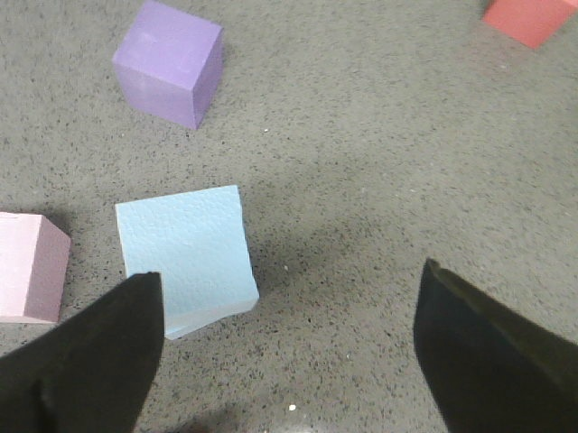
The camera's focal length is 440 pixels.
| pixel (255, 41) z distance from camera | 40.5 cm. |
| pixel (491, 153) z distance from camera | 40.1 cm. |
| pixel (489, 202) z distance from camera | 38.4 cm. |
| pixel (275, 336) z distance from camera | 31.9 cm. |
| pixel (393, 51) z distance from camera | 42.5 cm. |
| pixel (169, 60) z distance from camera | 31.4 cm. |
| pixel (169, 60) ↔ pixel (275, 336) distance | 21.0 cm. |
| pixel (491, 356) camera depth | 8.0 cm. |
